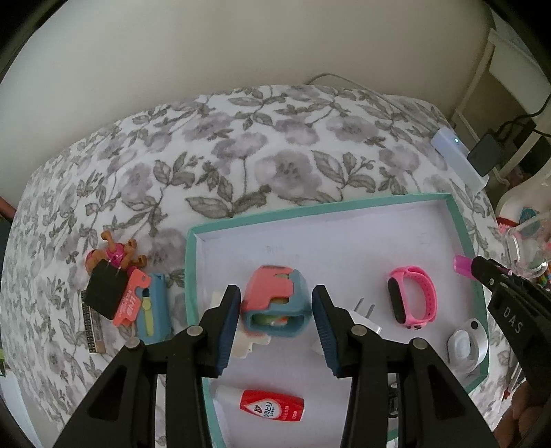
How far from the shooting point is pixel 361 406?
0.040 metres

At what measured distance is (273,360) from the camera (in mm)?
160

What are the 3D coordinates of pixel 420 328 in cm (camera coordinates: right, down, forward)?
(13.5, 8.5, 14.9)

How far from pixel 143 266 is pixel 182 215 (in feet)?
0.237

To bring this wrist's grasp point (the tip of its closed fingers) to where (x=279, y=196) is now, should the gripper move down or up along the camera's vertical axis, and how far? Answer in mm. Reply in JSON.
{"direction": "up", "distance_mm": 77}

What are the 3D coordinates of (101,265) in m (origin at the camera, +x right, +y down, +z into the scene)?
(-0.172, 0.028, 0.157)

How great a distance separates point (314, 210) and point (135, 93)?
43.9cm

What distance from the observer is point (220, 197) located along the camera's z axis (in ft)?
0.730

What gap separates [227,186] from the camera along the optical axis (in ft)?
0.744

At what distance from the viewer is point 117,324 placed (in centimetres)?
15.8

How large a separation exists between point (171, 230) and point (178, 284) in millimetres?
61

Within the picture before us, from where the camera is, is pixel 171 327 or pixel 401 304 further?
pixel 171 327

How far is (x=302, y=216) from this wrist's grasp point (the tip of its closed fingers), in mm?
84

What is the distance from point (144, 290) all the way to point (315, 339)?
0.168m

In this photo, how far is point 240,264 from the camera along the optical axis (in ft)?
0.630

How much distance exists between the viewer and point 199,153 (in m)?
0.249

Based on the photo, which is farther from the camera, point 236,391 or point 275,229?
point 275,229

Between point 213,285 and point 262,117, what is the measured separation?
0.233 metres

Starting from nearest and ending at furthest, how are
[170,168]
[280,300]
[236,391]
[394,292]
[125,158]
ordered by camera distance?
[280,300]
[236,391]
[394,292]
[170,168]
[125,158]

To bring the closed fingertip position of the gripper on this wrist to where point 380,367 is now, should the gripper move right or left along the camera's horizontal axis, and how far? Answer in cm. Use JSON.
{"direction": "right", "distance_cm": 3.4}

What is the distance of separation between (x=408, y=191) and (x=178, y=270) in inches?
10.69

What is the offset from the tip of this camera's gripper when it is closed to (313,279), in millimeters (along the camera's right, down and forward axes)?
(34, 3, 54)

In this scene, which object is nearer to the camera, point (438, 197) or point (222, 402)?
point (222, 402)

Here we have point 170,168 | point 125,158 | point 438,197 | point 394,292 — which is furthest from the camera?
point 125,158

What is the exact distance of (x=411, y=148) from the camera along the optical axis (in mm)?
240

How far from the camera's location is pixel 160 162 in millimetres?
250

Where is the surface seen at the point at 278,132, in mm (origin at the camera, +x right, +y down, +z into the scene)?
(4, -137, 254)
